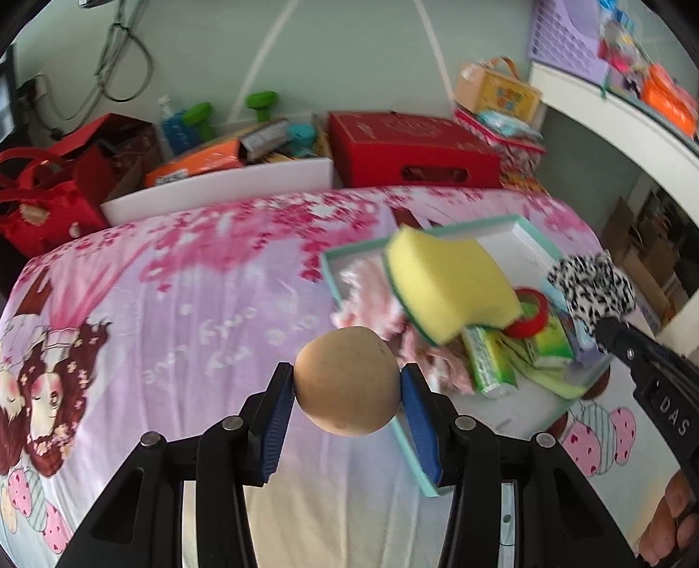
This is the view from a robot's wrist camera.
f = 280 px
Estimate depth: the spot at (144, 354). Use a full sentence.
From the look of it, the spot at (144, 354) is 20.9 cm from the camera.
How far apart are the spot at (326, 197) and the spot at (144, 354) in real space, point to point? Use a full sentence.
The spot at (144, 354) lies at a distance from the spot at (326, 197) of about 30.4 cm.
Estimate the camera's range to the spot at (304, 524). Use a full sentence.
In this image, the depth of the spot at (304, 524) is roughly 13.6 cm.
